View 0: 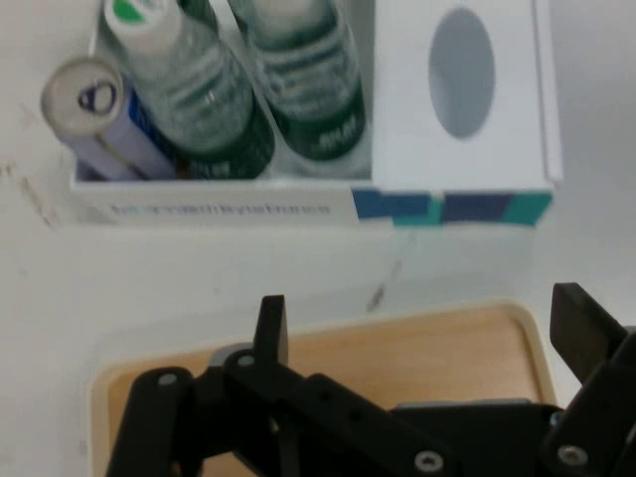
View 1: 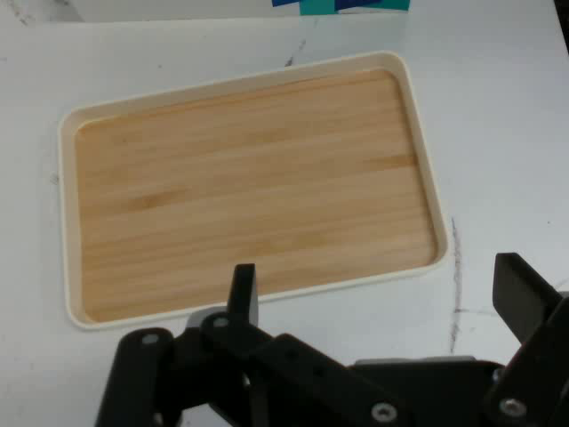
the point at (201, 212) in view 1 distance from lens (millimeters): 442
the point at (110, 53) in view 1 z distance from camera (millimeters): 494
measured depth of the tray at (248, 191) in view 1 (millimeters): 443
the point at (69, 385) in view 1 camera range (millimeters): 412
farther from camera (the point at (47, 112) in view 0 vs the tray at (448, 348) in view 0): tray at (448, 348) in view 0
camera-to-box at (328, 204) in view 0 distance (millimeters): 385
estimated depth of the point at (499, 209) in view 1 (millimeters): 429
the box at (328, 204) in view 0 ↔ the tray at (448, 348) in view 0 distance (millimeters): 122
